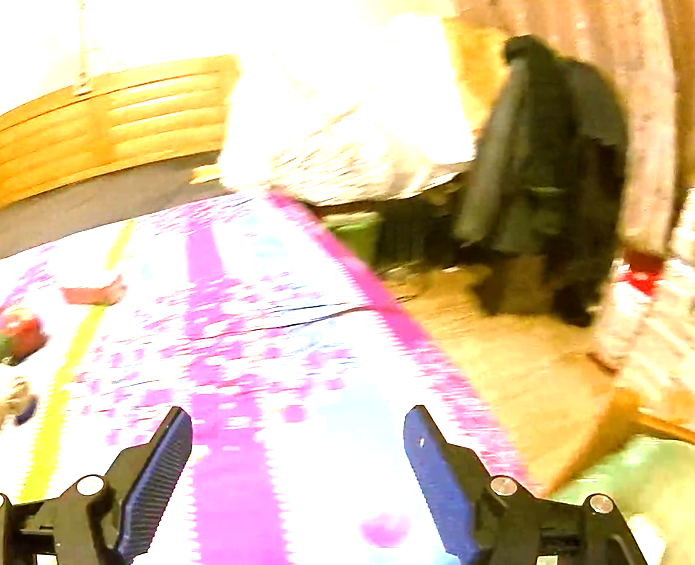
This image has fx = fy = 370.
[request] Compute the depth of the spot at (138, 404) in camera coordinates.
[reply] Roughly 317 millimetres from the viewpoint.
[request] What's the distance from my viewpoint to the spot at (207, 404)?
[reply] That's 323 millimetres.
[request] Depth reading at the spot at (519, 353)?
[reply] Maybe 1227 millimetres.
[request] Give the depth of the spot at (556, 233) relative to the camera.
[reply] It's roughly 1070 millimetres from the lens.
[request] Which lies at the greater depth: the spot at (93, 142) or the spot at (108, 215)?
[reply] The spot at (93, 142) is the farther one.
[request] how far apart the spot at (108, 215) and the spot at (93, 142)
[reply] It comes to 905 millimetres.
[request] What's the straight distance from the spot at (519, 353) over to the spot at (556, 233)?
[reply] My estimate is 447 millimetres.
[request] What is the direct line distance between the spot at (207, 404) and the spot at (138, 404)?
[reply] About 77 millimetres.
